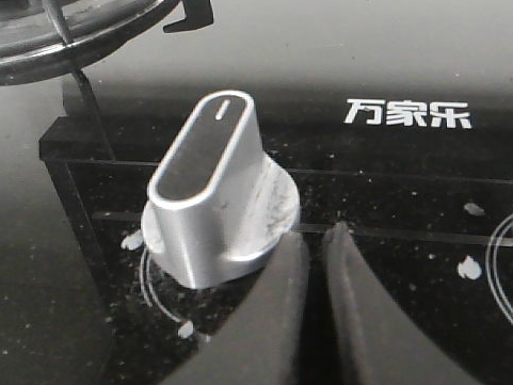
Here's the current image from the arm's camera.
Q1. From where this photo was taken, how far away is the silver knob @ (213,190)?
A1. Roughly 12.1 cm.

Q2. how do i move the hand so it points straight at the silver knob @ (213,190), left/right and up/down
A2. 2.3 cm left, then 1.4 cm up.

